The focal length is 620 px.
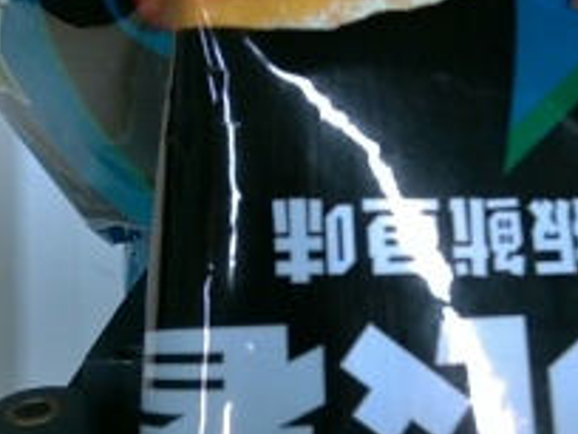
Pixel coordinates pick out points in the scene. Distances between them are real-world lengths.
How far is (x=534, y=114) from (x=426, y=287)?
22mm

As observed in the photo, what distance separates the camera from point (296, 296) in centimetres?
6.2

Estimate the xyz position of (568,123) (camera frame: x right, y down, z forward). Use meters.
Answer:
(0.030, -0.010, 0.067)

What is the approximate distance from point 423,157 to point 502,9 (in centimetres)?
1.8

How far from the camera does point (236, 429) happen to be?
6.0 centimetres

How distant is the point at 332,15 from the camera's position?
0.218ft

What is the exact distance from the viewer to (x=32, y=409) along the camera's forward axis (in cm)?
7.7

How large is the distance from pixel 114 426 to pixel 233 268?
32 millimetres

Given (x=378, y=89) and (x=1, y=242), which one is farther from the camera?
(x=1, y=242)

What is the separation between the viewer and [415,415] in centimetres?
6.1

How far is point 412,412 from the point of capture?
2.41 inches

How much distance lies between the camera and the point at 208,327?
0.203ft

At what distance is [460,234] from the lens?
0.065 meters

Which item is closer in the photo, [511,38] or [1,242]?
[511,38]

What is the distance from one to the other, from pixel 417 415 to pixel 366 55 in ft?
0.125

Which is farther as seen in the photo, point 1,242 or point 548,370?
point 1,242

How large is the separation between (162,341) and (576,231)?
0.149 feet

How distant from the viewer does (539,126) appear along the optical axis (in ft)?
0.219

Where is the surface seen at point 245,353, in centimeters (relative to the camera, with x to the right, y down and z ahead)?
(-0.4, 1.4, 6.2)

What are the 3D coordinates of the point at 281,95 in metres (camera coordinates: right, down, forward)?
(-0.001, -0.013, 0.065)
